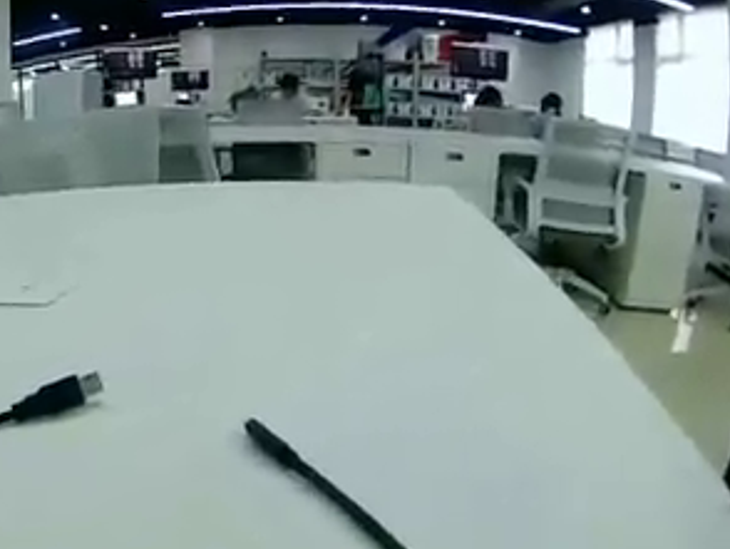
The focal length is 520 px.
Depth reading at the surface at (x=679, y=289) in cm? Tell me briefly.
Depth: 254.6 cm.
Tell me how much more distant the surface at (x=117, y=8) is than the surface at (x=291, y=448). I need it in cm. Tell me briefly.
Approximately 475.2 cm.
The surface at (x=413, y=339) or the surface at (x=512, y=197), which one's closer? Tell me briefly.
The surface at (x=413, y=339) is closer.
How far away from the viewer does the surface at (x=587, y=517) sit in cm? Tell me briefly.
Depth: 19.3 cm.
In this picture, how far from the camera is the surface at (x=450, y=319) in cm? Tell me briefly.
It's about 38.8 cm away.
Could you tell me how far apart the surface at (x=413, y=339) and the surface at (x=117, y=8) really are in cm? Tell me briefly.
About 624.4 cm, straight-line.
